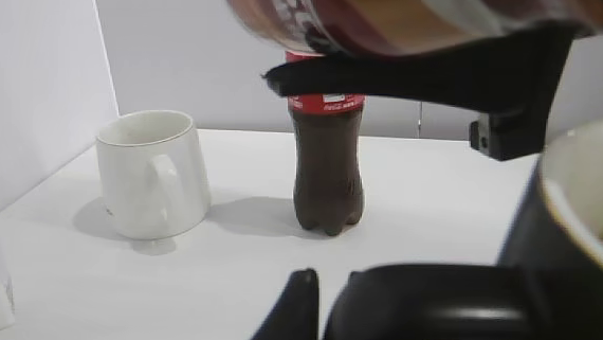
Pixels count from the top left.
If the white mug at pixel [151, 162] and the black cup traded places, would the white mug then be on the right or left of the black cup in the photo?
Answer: right
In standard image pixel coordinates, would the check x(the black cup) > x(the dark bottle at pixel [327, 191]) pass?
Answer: yes
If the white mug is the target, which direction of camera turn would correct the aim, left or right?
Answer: left
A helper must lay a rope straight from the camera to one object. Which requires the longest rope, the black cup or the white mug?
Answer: the white mug
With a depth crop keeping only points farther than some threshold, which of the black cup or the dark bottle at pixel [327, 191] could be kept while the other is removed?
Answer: the dark bottle
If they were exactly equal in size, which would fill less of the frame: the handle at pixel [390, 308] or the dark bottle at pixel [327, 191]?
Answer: the dark bottle
